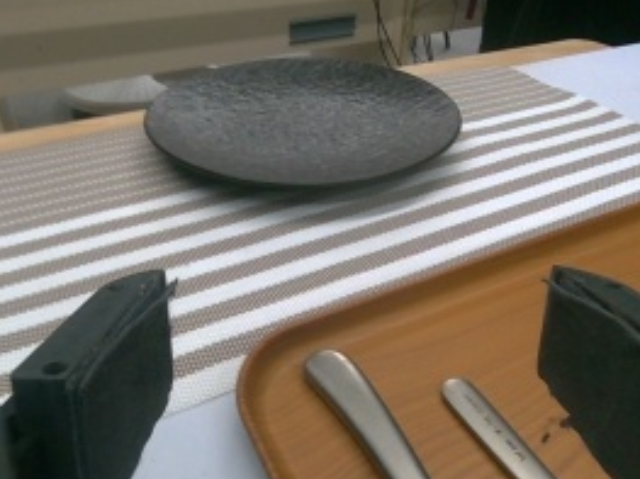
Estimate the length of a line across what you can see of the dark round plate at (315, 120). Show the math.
True size ≈ 20.1 cm
Opposite edges: (144, 122), (461, 122)
Apparent size = 461 - 144 = 317 px
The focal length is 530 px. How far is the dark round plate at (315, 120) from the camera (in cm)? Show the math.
Distance = focal length · true size / apparent size = 530 · 20.1 / 317 = 33.6 cm
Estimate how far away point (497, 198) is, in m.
0.305
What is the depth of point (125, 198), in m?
0.305
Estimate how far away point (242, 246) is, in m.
0.268
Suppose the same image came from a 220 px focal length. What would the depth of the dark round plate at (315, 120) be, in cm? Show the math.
Distance = focal length · true size / apparent size = 220 · 20.1 / 317 = 13.9 cm
